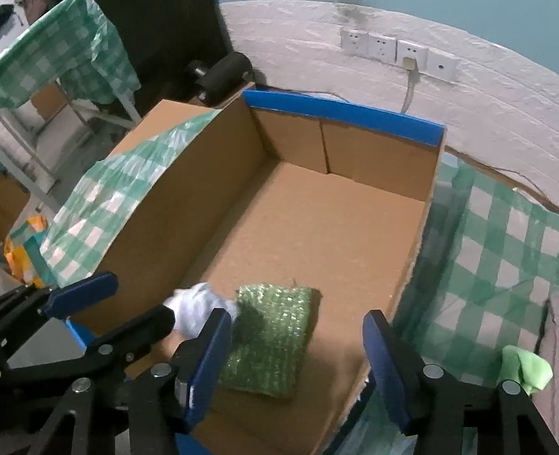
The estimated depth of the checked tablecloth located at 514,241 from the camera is 24.1 centimetres.
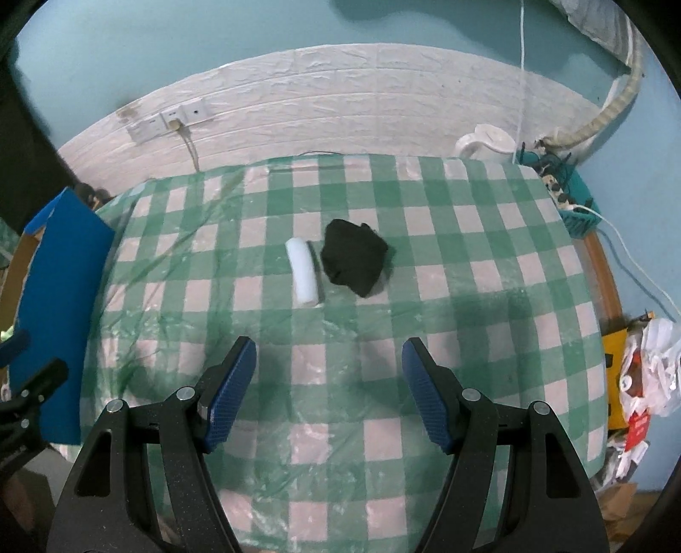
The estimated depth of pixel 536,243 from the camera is 22.7 centimetres.
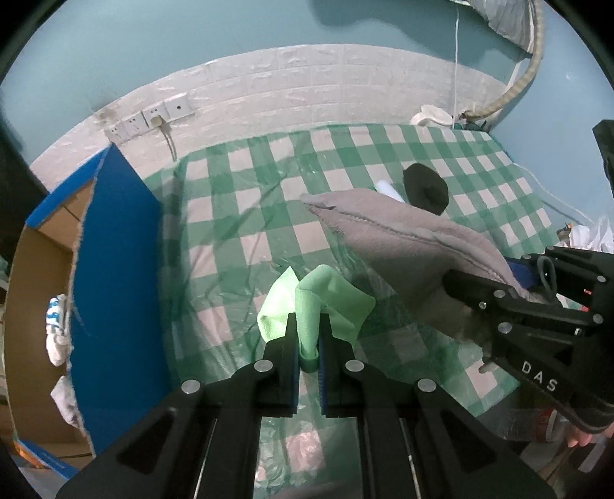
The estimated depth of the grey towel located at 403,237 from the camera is 13.5 centimetres.
